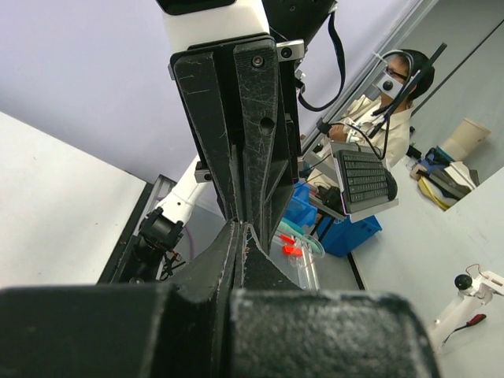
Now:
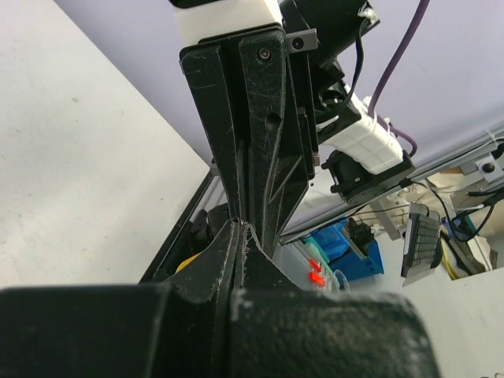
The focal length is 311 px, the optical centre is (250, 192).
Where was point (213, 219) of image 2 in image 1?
[145, 223]
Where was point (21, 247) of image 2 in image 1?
out of view
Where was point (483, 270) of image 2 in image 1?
[469, 191]
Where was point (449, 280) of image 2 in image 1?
[441, 212]
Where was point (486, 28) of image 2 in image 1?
out of view
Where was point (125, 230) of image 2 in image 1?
[60, 262]
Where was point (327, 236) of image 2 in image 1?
[294, 208]
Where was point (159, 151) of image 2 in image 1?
[84, 182]
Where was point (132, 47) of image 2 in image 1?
[28, 96]
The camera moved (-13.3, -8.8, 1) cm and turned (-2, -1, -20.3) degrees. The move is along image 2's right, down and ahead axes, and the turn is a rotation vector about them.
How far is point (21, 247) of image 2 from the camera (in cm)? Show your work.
Same point in image 1: out of view, so can't triangulate
Estimated depth ≈ 42.8 cm
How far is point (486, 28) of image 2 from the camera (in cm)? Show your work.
Same point in image 1: out of view, so can't triangulate
Estimated depth ≈ 59.8 cm
